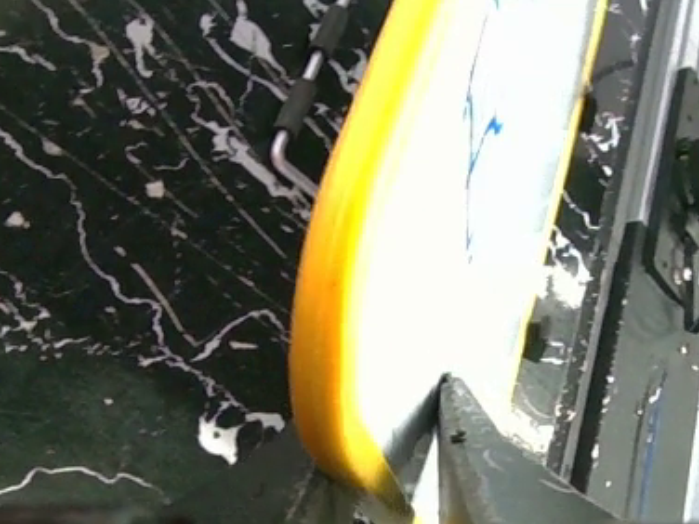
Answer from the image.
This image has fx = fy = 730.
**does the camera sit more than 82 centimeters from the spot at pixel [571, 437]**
no

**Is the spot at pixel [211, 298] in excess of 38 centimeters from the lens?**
no

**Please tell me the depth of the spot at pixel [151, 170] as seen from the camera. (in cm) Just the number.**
26.3

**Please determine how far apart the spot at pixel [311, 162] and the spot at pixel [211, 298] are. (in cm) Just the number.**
7.7

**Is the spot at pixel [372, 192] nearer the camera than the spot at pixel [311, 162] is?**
yes

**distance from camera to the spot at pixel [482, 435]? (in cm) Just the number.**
11.0

